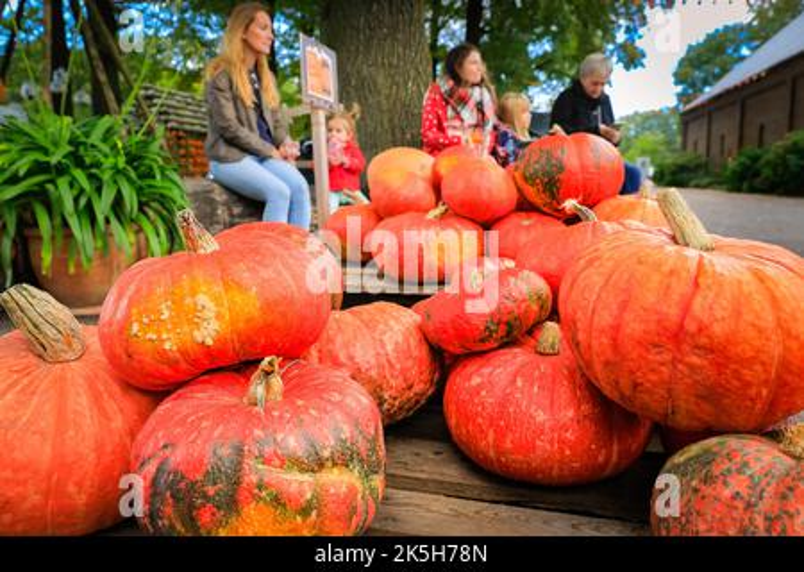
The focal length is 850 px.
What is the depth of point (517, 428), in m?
2.474
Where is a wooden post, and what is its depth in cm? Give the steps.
Location: (320, 163)
Endpoints: (318, 108), (322, 227)
Span in pixels = sqrt((322 - 318)^2 + (227 - 108)^2) = 119 px
Real span ≈ 61.8 cm
Distance from the camera = focal length * real span / span in pixels = 850 * 61.8 / 119 = 441.4 cm
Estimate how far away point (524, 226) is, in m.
3.344
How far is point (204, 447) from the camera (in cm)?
218.4
